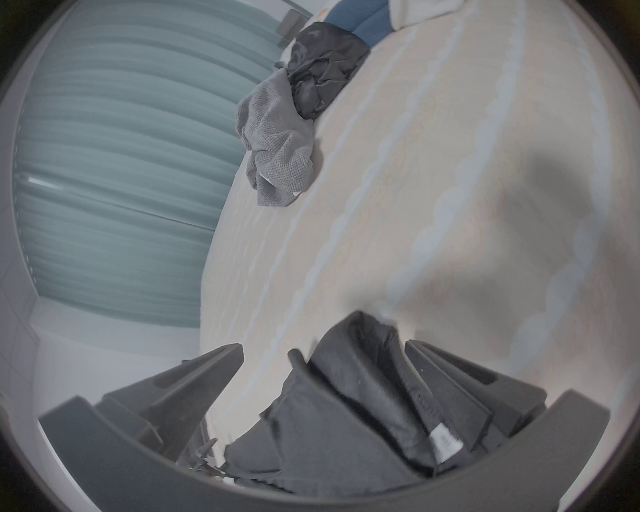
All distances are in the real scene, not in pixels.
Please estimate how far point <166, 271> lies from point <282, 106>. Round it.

roughly 202 centimetres

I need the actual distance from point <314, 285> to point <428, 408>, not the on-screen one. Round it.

roughly 14 centimetres

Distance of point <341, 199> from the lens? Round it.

roughly 17 centimetres

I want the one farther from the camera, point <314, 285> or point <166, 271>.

point <166, 271>

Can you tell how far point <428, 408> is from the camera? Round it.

roughly 7 centimetres

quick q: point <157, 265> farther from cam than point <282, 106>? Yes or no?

yes

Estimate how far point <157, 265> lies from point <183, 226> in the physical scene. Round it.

roughly 57 centimetres

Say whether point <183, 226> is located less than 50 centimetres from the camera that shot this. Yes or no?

no

